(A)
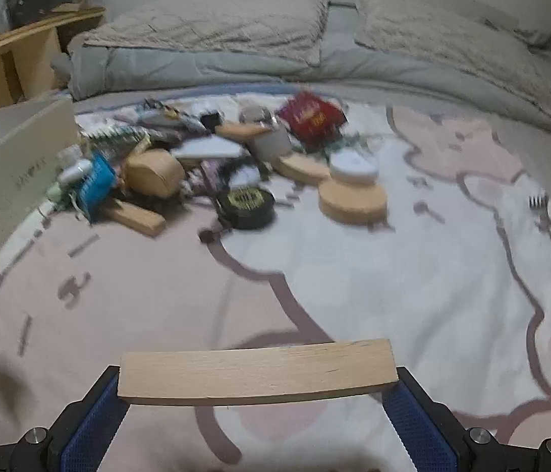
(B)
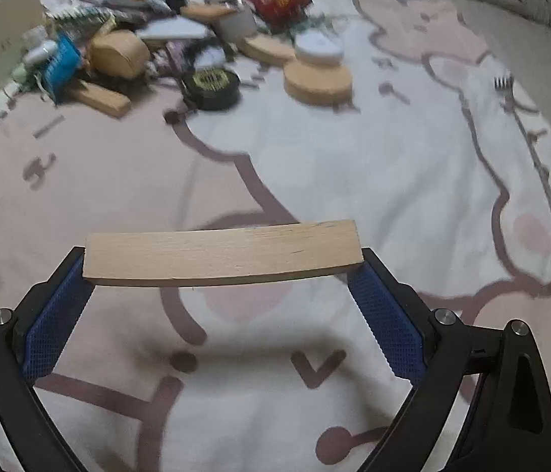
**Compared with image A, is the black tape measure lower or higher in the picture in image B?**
Higher.

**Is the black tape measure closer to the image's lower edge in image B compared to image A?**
No.

